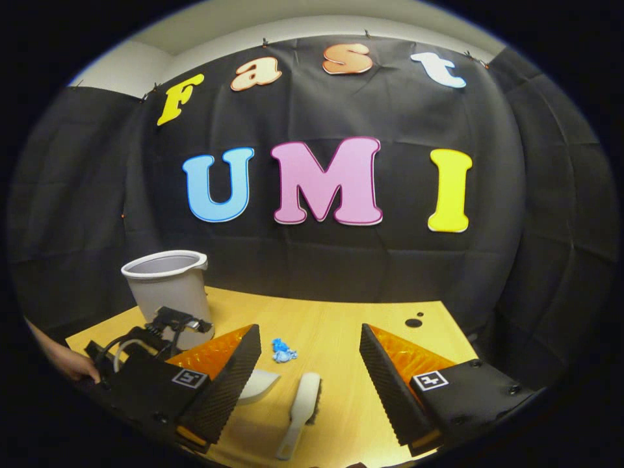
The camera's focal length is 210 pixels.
How much more depth does the spot at pixel (204, 154) have than the spot at pixel (269, 392), in cm? Reply in plain English. Roughly 38.0 centimetres farther from the camera.
How much more depth does the spot at pixel (322, 268) have than the spot at pixel (387, 210), in cm? Reply in plain English. Roughly 9.0 centimetres farther from the camera.
What's the depth to the spot at pixel (210, 121), in cm? Reply in plain English. Roughly 63.0 centimetres.
how far between the spot at pixel (269, 257) and the spot at pixel (204, 154)
Answer in cm. Reply in plain English. About 51.4 centimetres, straight-line.
Give the depth of the spot at pixel (269, 257) relative to the camera. Answer in cm. Reply in plain English. It's 70.2 centimetres away.
Depth to the spot at pixel (407, 99), please. Answer in cm. Reply in plain English. It's roughly 48.3 centimetres from the lens.
